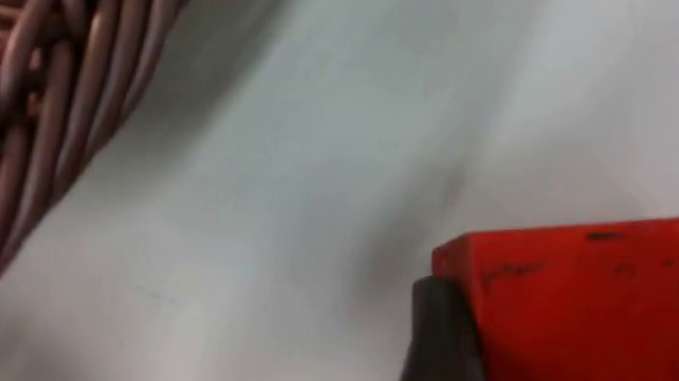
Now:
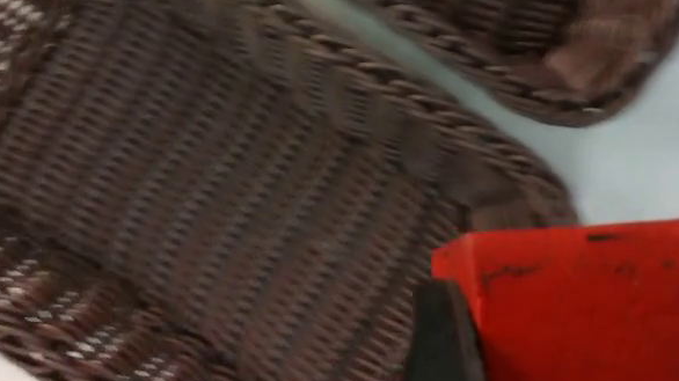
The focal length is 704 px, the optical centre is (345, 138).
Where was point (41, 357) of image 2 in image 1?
out of view
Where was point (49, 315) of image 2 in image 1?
out of view
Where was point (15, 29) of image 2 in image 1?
out of view
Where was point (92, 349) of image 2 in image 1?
out of view
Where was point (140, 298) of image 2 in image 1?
out of view
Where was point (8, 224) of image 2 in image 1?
out of view
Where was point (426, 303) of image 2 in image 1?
on the gripper
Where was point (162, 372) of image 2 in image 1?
out of view
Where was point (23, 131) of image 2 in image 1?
out of view
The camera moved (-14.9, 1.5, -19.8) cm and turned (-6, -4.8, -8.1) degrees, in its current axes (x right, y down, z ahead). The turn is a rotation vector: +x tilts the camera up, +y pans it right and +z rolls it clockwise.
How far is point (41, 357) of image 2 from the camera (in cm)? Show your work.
Same point in image 1: out of view, so can't triangulate
Depth ≈ 29.1 cm
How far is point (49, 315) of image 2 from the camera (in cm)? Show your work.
Same point in image 1: out of view, so can't triangulate
Depth ≈ 30.4 cm
